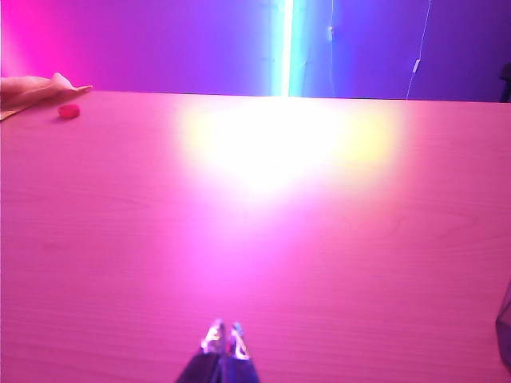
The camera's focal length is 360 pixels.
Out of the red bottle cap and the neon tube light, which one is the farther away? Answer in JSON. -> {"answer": "neon tube light"}
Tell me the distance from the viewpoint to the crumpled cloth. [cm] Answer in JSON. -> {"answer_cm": 63.3}
